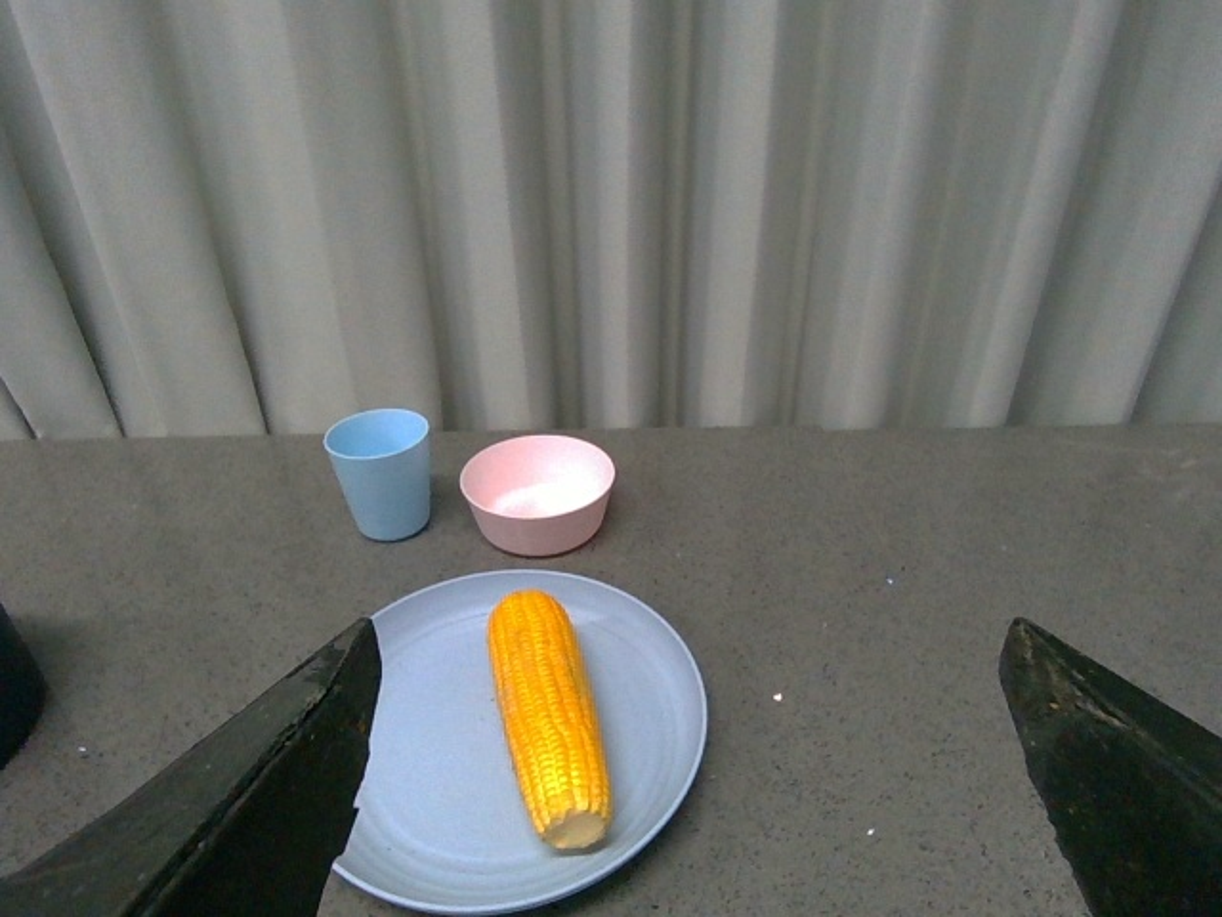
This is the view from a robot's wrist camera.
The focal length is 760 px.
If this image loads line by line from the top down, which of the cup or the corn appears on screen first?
The cup.
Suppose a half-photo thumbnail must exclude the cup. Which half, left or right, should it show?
Right.
